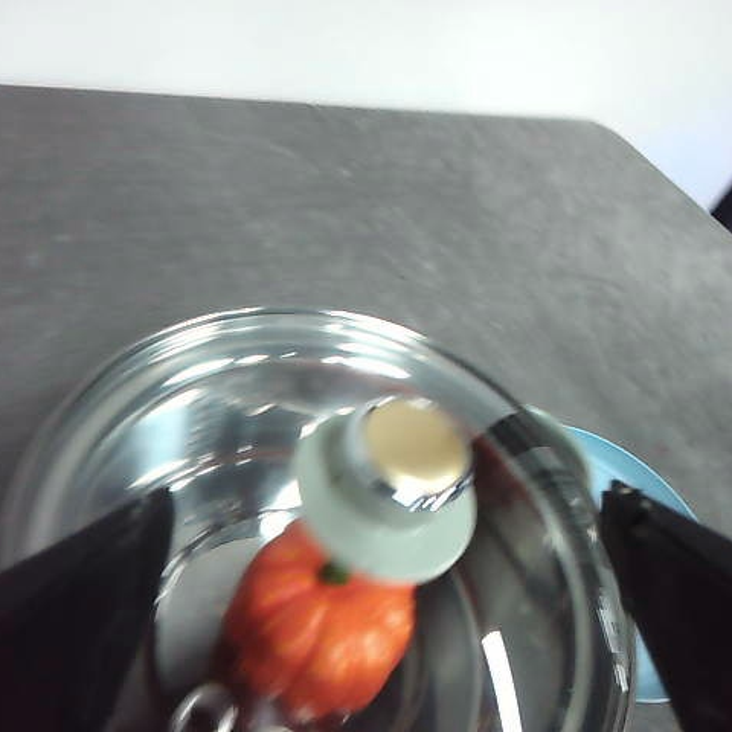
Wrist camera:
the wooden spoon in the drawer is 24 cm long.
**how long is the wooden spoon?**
24 cm

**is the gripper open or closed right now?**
it's open

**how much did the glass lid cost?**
i can't tell the lid's price from a photo.

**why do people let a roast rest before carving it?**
resting helps the meat hold on to its juices when it's cut.

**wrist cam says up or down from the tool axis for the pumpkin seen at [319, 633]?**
down

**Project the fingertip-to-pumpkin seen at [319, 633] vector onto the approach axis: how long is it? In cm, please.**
around 10.2 cm

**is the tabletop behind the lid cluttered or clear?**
the stretch of table behind the lid is clear.

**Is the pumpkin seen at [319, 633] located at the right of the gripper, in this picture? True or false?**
false

